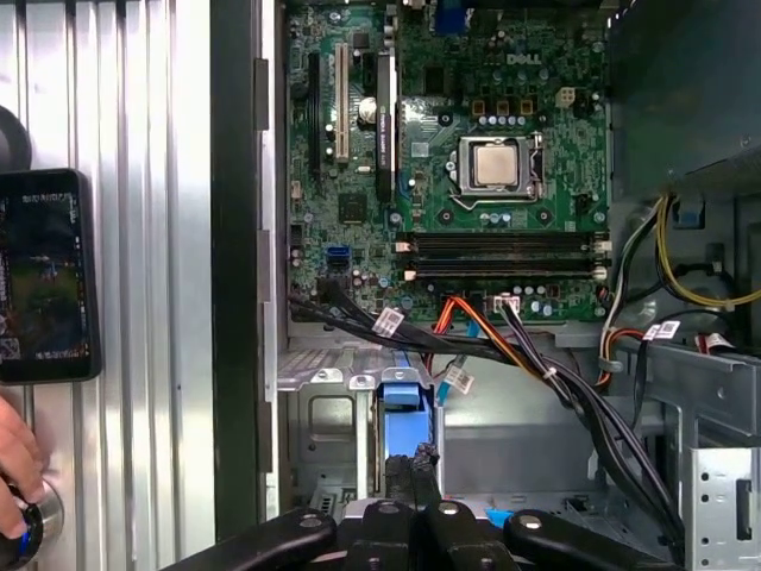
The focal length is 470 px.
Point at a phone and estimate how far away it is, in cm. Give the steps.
Position in the image: (43, 274)
Opposite edges: (50, 169), (50, 382)
Apparent span = 382 - 169 = 213 px
Real span ≈ 16.6 cm
Distance = focal length * real span / apparent span = 470 * 16.6 / 213 = 36.6 cm
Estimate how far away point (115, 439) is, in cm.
37.8
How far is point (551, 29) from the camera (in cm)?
35.9
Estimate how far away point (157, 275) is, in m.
0.38
